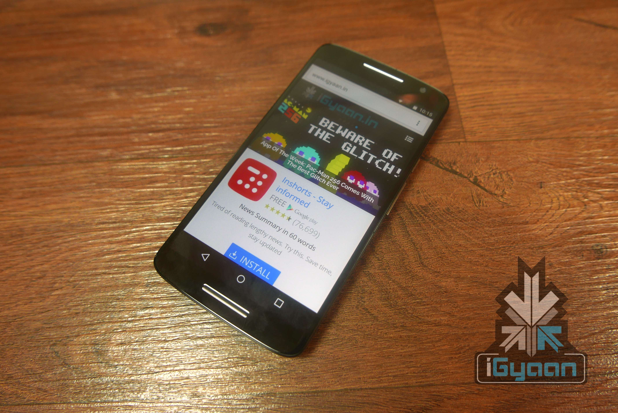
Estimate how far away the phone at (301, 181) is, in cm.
19.4
